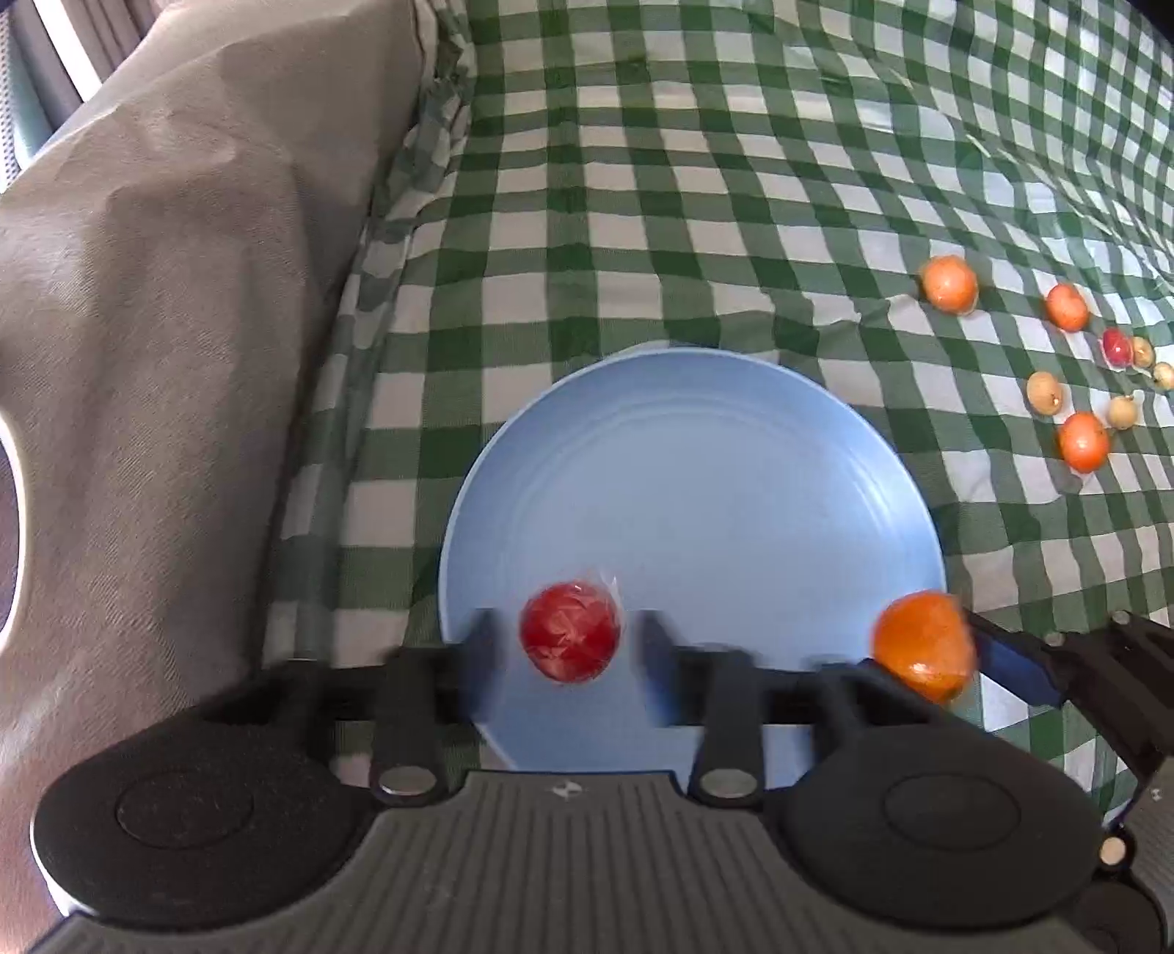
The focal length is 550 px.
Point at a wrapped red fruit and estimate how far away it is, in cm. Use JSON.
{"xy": [571, 639], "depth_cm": 16.5}
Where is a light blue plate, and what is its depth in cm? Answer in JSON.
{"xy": [705, 470], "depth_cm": 22.5}
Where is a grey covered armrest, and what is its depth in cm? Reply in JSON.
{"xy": [169, 309], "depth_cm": 13.4}
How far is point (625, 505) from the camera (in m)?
0.22
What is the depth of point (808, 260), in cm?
29.2
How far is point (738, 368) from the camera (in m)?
0.23
